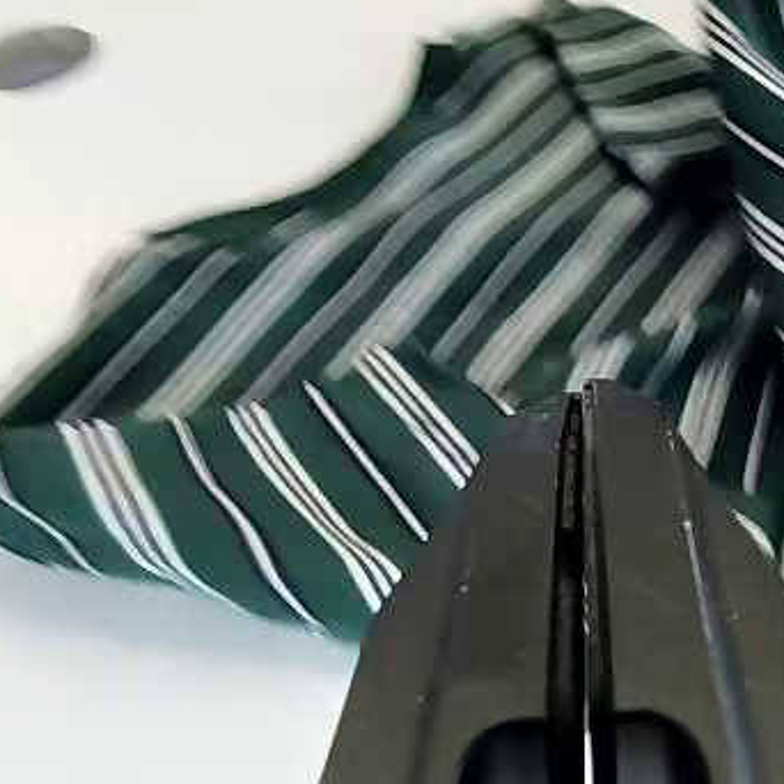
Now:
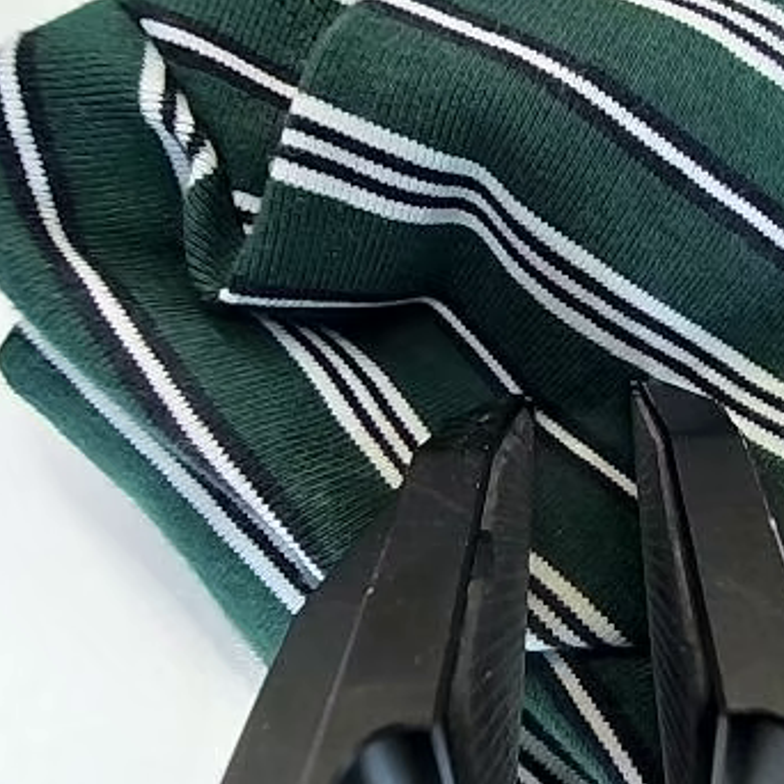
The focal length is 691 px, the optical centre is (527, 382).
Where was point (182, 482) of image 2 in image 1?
moved
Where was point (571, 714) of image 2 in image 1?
moved
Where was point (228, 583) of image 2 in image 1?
moved
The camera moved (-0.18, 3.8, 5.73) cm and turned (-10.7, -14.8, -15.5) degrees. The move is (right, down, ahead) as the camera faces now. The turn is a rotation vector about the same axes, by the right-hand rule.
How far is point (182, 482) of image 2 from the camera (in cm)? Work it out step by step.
Same point in image 1: it moved, so can't triangulate
Estimated depth ≈ 9.2 cm
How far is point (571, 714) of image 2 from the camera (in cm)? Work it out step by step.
Same point in image 1: it moved, so can't triangulate
Estimated depth ≈ 8.4 cm
